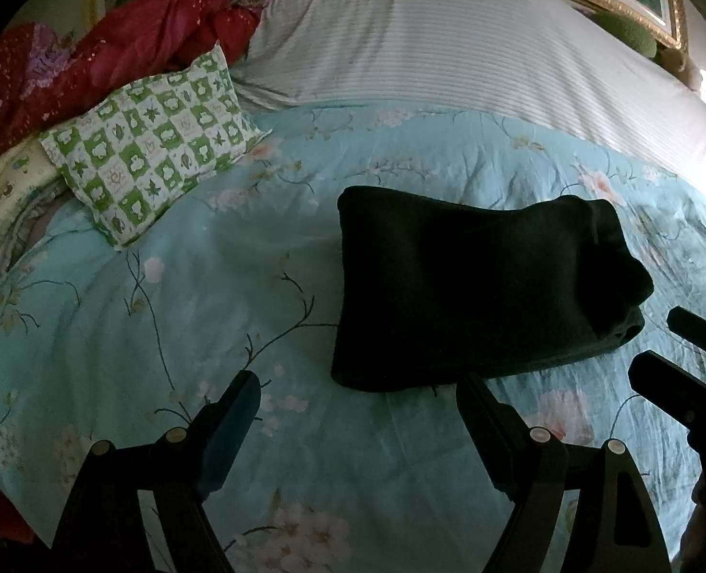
Measured from the camera, the closer of the surface at <345, 69> and the surface at <186, 307> is the surface at <186, 307>.
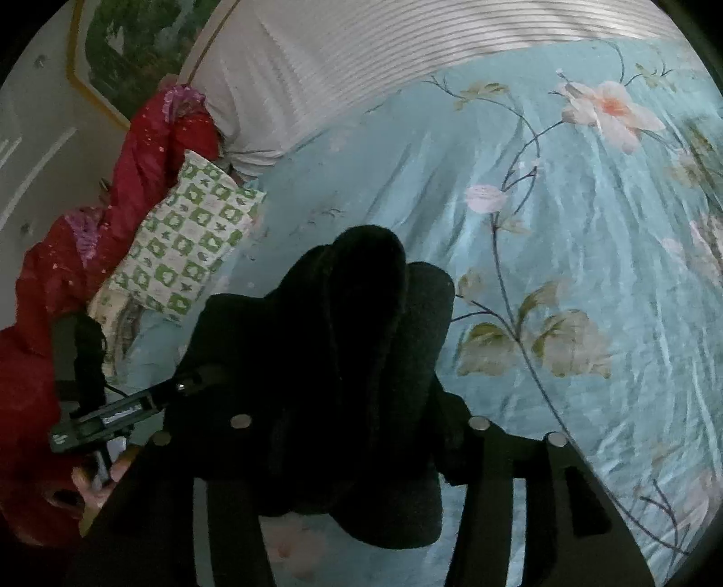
Measured from the camera, the closer of the surface at <265, 243> and the surface at <181, 239> is the surface at <265, 243>.
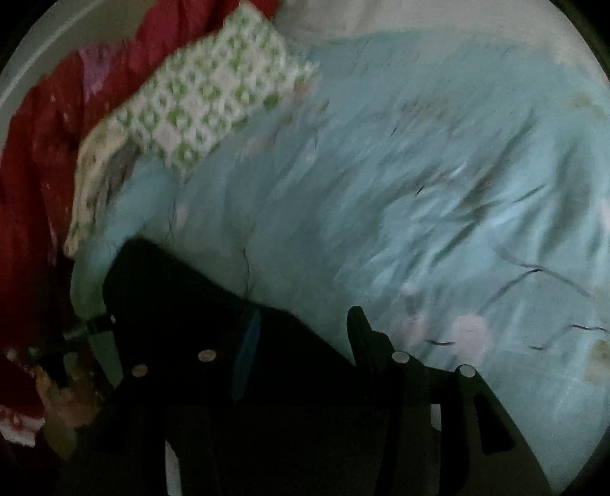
Measured from the camera, the closer of the surface at <112, 240> and the surface at <281, 161> is the surface at <281, 161>.
